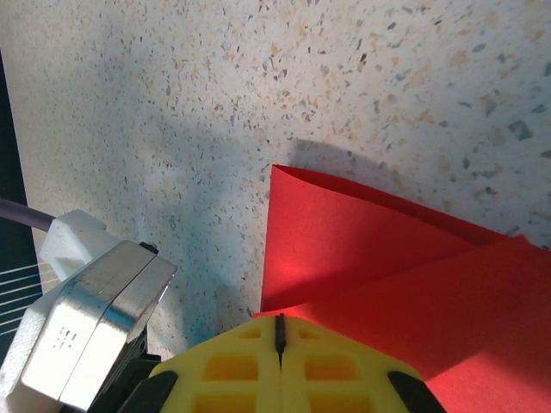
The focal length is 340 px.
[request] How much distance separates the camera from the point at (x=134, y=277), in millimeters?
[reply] The point at (x=134, y=277) sits about 110 mm away.
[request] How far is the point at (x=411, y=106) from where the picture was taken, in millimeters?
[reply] Approximately 89 mm.
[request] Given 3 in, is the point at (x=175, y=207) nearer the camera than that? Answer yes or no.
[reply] no
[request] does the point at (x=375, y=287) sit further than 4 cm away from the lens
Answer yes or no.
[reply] yes
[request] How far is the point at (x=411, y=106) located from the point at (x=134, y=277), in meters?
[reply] Somewhere around 0.099 m.
